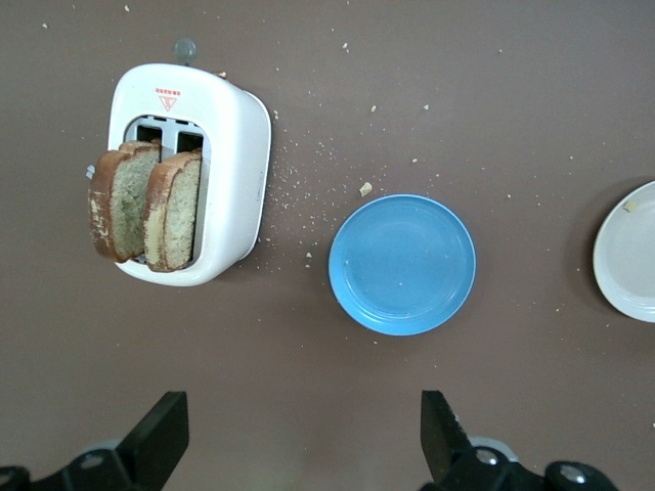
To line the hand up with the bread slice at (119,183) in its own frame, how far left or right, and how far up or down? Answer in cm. 17.1 to the left; 10.3 up
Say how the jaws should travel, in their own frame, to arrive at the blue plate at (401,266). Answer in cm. 10.9 to the right; 0.4 up; 39.5 forward
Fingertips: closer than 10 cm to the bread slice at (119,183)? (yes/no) No
